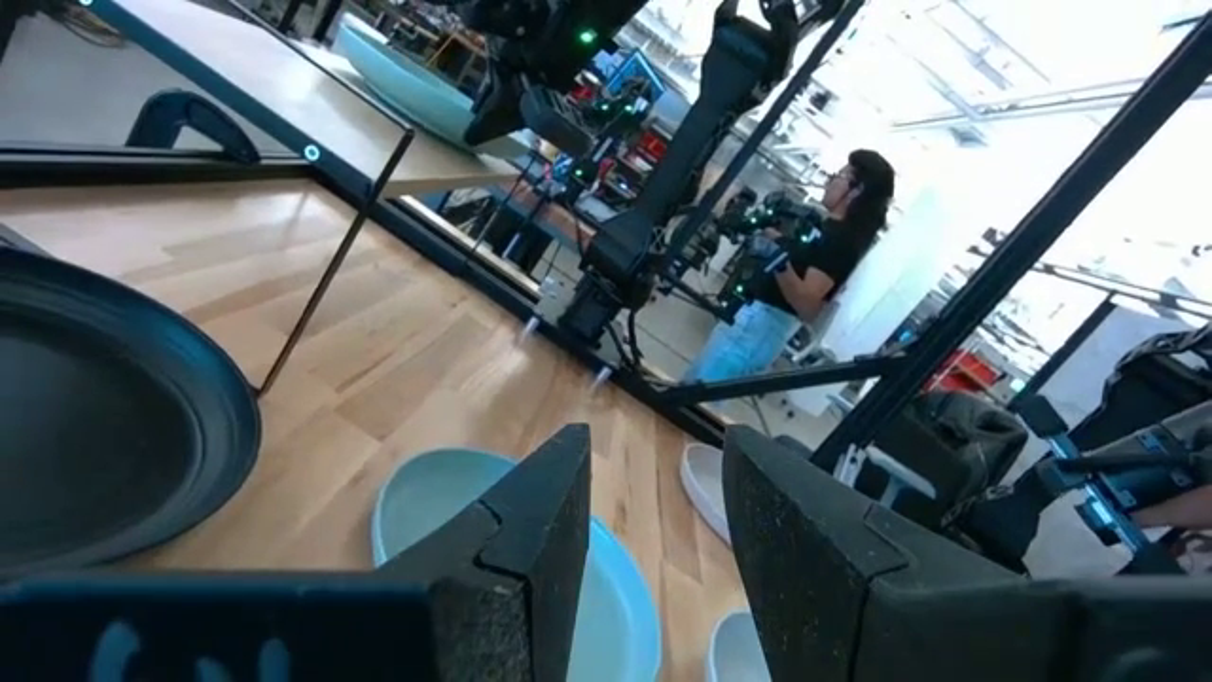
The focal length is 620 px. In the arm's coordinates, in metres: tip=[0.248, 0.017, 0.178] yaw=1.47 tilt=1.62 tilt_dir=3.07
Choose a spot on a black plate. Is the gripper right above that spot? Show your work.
Black plate: pixel (127, 400)
Spot straight below the gripper: below the image
Offset right in the image ≈ -0.167 m
Offset up in the image ≈ 0.172 m
Image right, in the arm's axes = (cos(yaw), sin(yaw)) = (cos(1.47), sin(1.47)) = (0.101, 0.995)
Image up, in the arm's axes = (-sin(yaw), cos(yaw)) = (-0.995, 0.101)
Move = offset right * image right + offset up * image up = -0.167 * (0.101, 0.995) + 0.172 * (-0.995, 0.101) = (-0.188, -0.149) m
New position = tip + move = (0.248, 0.017) + (-0.188, -0.149) = (0.060, -0.132) m
Distance to move = sqrt((-0.188)^2 + (-0.149)^2) = 0.240 m
Lined up (within 0.02 m)? 0.240 >= 0.02, so no
